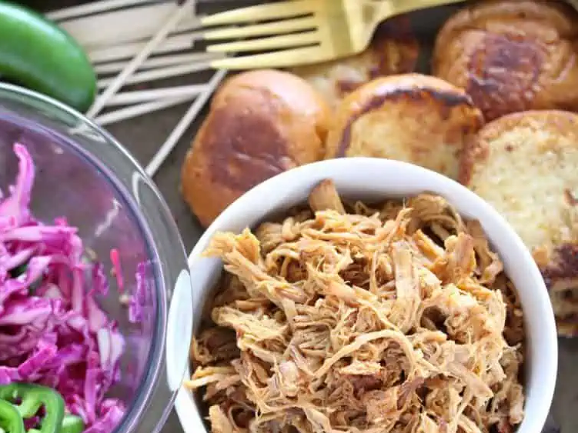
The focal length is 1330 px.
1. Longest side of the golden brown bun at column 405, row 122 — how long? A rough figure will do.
around 6 cm
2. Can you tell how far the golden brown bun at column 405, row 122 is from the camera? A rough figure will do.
around 53 cm
